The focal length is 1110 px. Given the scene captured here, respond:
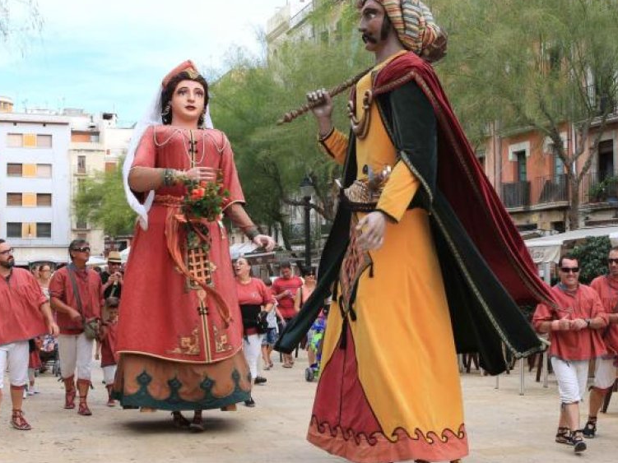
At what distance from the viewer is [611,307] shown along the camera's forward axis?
9151 millimetres

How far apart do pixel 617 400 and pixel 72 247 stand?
241 inches

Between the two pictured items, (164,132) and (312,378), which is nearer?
(164,132)

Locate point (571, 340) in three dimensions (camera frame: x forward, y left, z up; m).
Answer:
(8.80, -2.08, -0.86)

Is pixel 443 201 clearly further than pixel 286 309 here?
No

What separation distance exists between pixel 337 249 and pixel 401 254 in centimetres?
60

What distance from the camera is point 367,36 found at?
6.95 meters

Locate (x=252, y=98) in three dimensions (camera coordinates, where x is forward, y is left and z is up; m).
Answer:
(37.47, 1.90, 4.48)

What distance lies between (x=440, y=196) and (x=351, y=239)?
1.98 ft

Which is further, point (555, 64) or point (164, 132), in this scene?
point (555, 64)

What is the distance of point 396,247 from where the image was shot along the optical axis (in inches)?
259

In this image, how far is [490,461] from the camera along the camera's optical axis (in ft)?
25.5

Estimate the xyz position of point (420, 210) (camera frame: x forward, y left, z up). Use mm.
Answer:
(6682, -668, 124)

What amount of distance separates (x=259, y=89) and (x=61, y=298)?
2657 cm

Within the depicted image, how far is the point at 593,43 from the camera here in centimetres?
2463

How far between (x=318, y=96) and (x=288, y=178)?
30.9 metres

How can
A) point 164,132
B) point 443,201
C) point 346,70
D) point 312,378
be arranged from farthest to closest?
point 346,70 > point 312,378 > point 164,132 > point 443,201

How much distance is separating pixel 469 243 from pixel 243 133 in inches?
1254

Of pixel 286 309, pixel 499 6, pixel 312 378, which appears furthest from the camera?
pixel 499 6

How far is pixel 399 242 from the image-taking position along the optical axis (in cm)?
659

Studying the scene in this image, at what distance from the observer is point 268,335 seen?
17.6 meters

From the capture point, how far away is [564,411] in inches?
340

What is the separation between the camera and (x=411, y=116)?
255 inches
